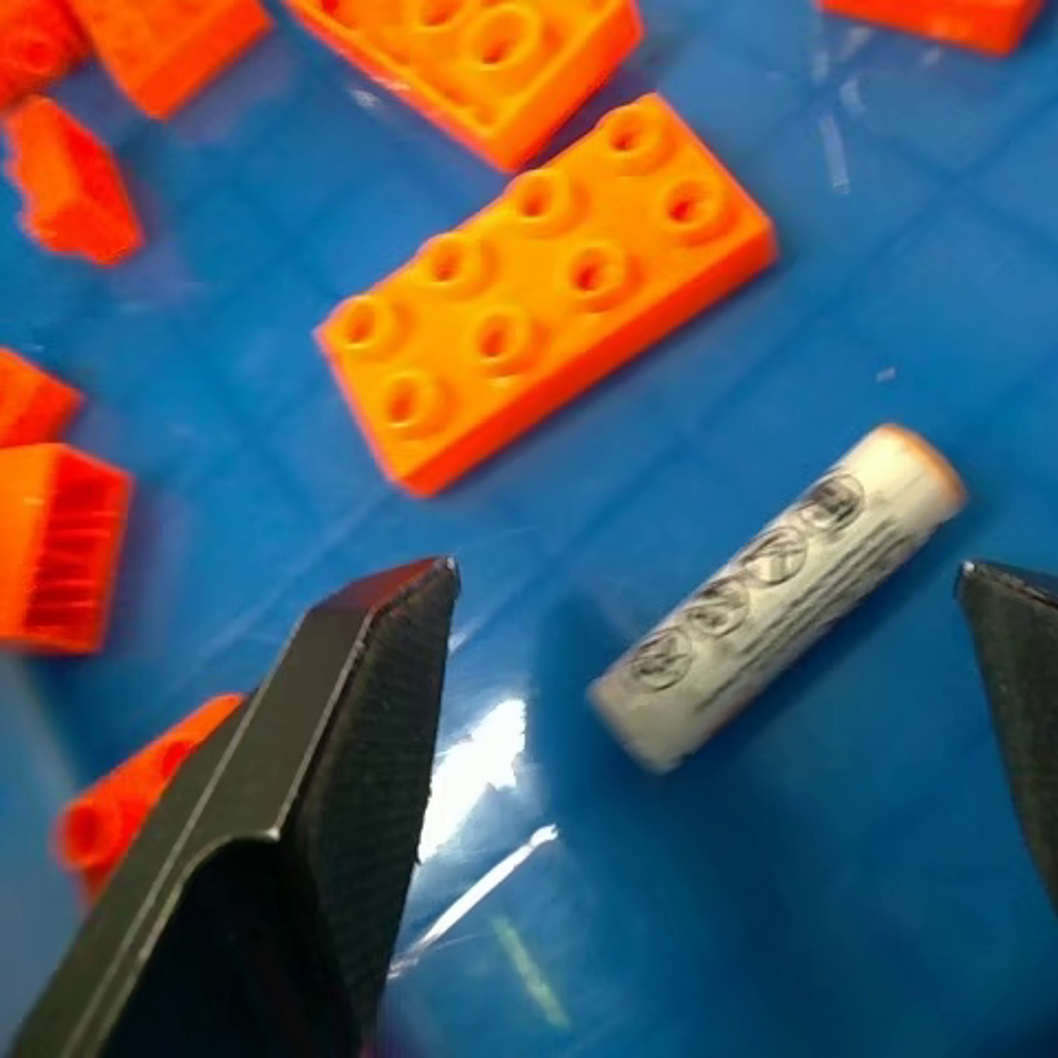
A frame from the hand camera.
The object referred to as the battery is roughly 5.2 centimetres long.
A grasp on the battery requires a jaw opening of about 1.4 centimetres.
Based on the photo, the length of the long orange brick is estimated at 6.5 centimetres.
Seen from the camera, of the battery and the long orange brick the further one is the long orange brick.
